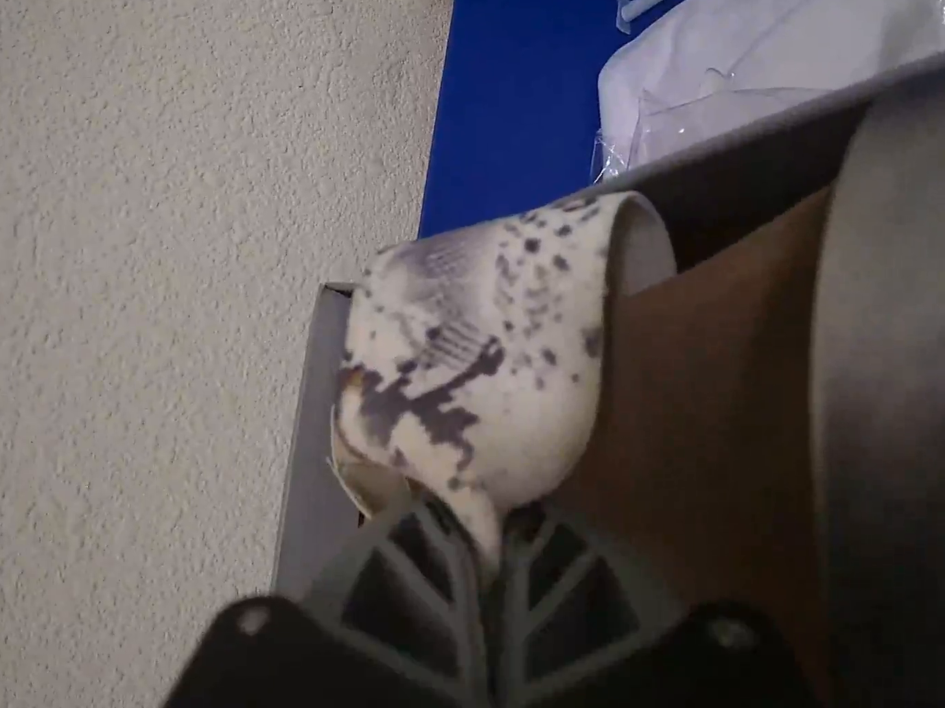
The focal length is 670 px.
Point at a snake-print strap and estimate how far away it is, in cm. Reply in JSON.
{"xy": [465, 368], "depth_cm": 10.5}
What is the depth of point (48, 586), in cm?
21.3
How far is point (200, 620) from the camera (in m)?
0.243
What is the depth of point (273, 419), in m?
0.272
